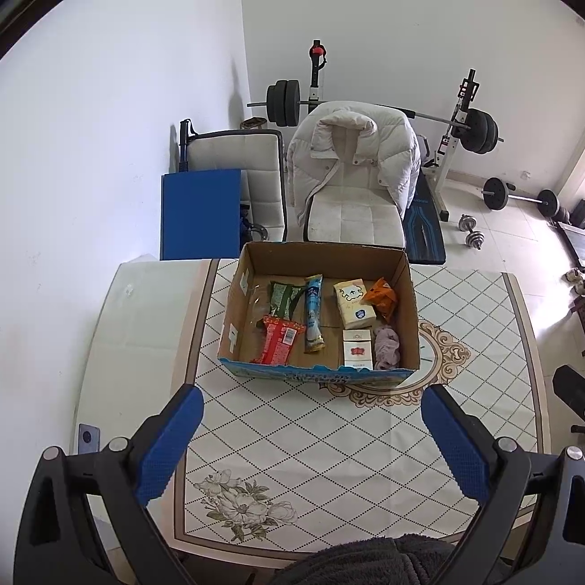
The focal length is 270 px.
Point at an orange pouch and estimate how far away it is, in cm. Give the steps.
Location: (381, 296)
Edge pixels: (370, 287), (395, 308)
Size in pixels = sqrt((395 - 370)^2 + (308 - 287)^2) = 33 px
Physical size ≈ 6.8 cm
Distance = focal length * physical size / size in pixels = 270 * 6.8 / 33 = 55.6 cm
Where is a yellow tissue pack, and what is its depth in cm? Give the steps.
Location: (353, 303)
Edge pixels: (349, 281), (361, 328)
Size in pixels = sqrt((361 - 349)^2 + (328 - 281)^2) = 49 px
Physical size ≈ 10.4 cm
Distance = focal length * physical size / size in pixels = 270 * 10.4 / 49 = 57.3 cm
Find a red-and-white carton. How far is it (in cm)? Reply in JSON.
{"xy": [357, 348], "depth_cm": 54.1}
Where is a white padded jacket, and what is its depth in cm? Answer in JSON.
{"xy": [353, 152], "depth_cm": 113.0}
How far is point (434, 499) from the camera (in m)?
0.405
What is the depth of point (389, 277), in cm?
62.2
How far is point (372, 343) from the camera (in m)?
0.562
